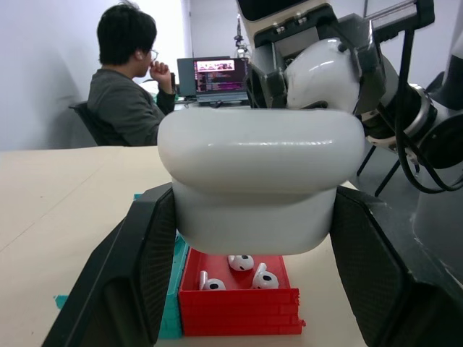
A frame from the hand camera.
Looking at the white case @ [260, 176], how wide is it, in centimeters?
Maybe 5.0 centimeters.

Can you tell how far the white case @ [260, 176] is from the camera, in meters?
It's roughly 0.073 meters from the lens.

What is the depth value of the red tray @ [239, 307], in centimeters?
The depth is 17.9 centimeters.

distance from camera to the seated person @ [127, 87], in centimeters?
It's about 96.7 centimeters away.

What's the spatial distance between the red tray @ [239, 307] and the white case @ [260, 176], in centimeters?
About 13.5 centimeters, straight-line.

